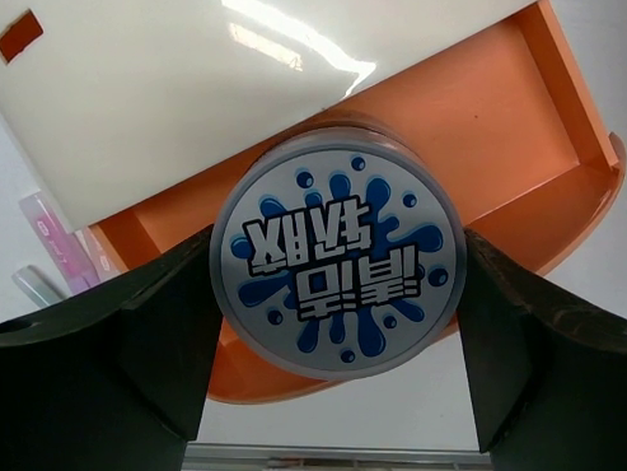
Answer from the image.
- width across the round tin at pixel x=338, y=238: 62 millimetres
